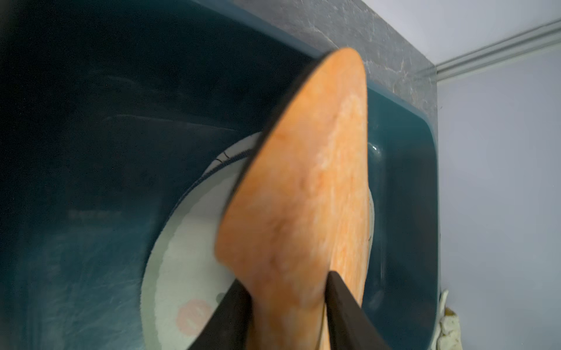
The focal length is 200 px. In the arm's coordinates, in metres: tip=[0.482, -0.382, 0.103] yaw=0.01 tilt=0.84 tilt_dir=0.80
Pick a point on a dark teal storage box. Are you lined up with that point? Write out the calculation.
Dark teal storage box: at (403, 157)
Going straight down, the gripper lands at: (281, 283)
Gap right in the image: about 0.215 m
Gap up in the image: about 0.081 m
Image right, in the arm's axes = (cos(yaw), sin(yaw)) = (cos(0.01), sin(0.01)) = (1.000, 0.010)
Image up, in the arm's axes = (-sin(yaw), cos(yaw)) = (-0.010, 1.000)
Move = gap right * image right + gap up * image up = 0.215 * (1.000, 0.010) + 0.081 * (-0.010, 1.000) = (0.214, 0.083) m
New position = tip + move = (0.482, -0.382) + (0.214, 0.083) = (0.696, -0.299) m
Length of the move = sqrt(0.214^2 + 0.083^2) = 0.230 m
Lined up (within 0.02 m)? 0.230 >= 0.02, so no
